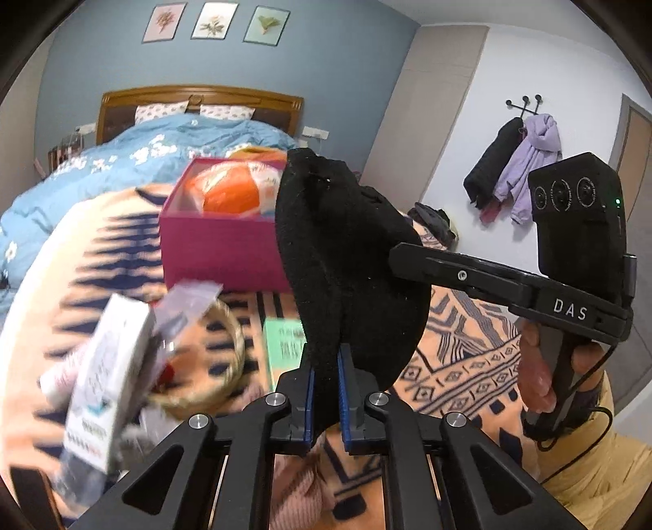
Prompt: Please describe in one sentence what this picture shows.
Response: A hand-held gripper holds a piece of black fabric above a bed cluttered with a box, packages and other small items, in a bedroom with a blue wall and clothes hanging from hooks.

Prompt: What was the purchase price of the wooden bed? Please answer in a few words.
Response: Cannot be determined from the photo.

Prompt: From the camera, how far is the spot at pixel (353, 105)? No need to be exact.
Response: around 1916mm

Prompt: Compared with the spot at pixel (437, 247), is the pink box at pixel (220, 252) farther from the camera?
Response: no

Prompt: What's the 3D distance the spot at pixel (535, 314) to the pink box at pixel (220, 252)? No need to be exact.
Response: around 284mm

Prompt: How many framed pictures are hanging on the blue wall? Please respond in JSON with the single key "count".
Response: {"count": 3}

